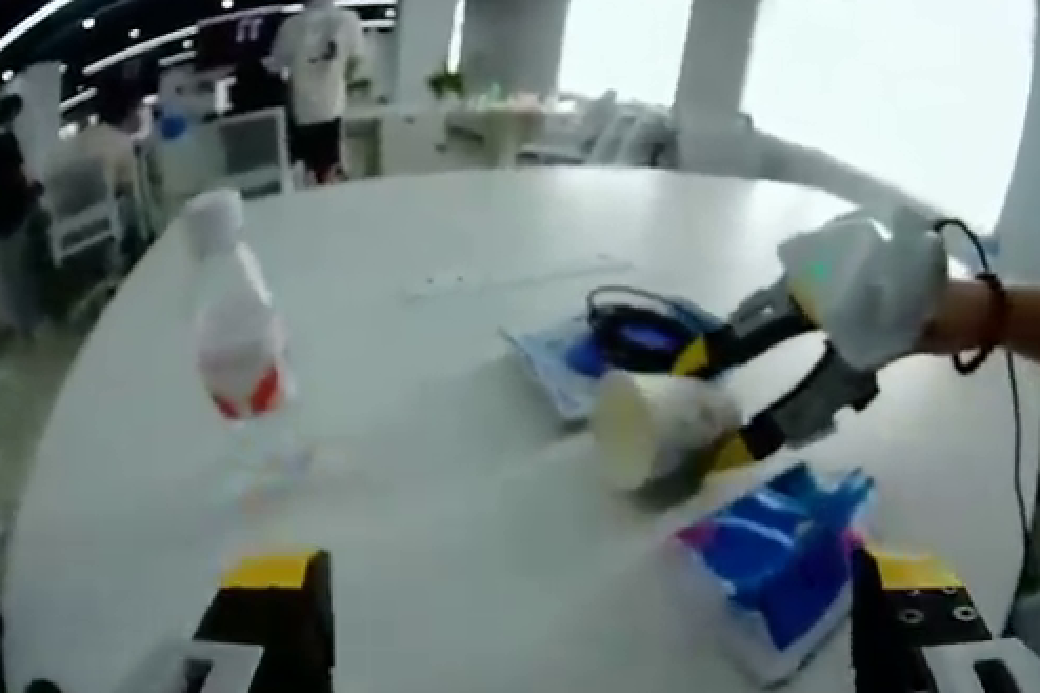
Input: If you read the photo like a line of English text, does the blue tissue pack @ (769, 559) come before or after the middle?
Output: after
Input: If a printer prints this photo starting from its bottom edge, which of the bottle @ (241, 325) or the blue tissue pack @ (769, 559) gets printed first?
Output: the blue tissue pack
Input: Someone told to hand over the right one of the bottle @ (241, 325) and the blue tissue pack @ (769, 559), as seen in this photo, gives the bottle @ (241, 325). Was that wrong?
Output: yes
